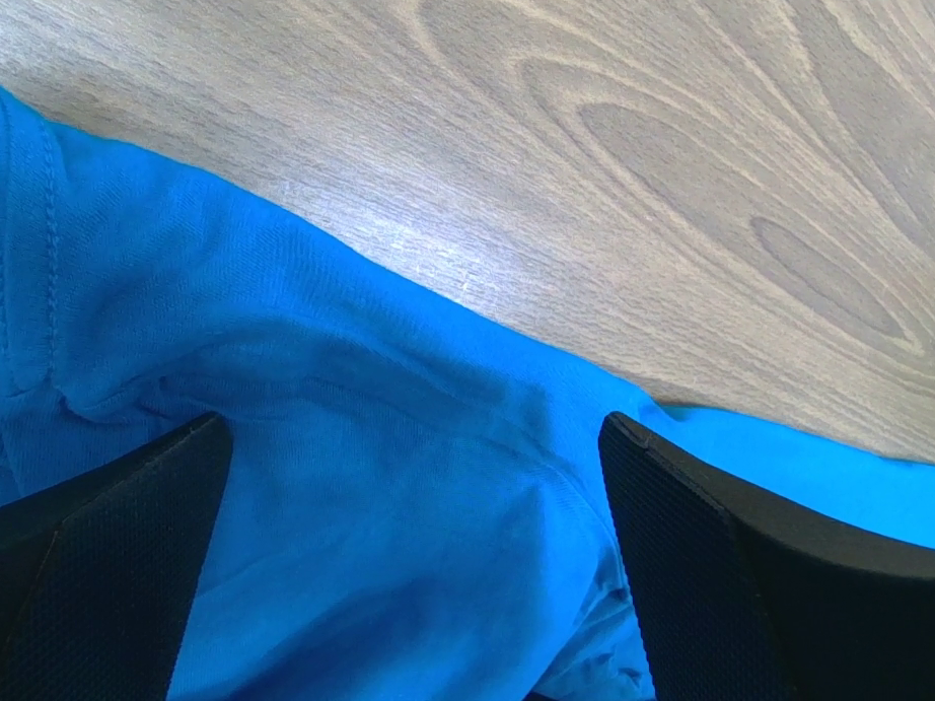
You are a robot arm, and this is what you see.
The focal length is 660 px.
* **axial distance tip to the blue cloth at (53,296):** 0.6 cm
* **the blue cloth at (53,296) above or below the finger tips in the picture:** above
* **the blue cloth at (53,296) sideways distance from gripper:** 6.8 cm to the left
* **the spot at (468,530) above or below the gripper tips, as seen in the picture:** below
